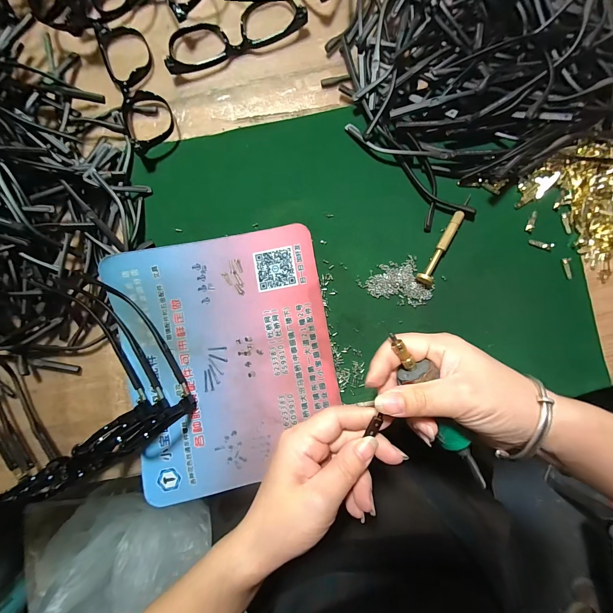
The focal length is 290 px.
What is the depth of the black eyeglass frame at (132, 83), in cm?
27.8
